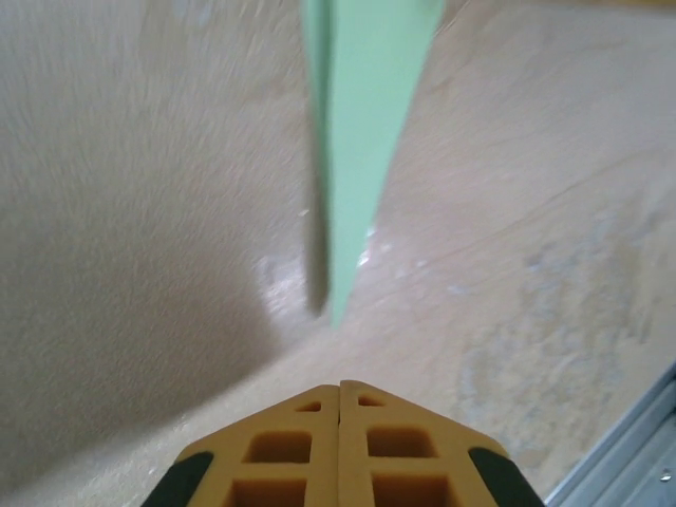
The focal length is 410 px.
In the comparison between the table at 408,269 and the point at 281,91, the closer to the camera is the point at 281,91.
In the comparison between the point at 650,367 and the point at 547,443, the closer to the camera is the point at 547,443.
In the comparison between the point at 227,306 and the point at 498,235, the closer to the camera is the point at 227,306.
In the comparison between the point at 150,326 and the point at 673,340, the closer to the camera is the point at 150,326.
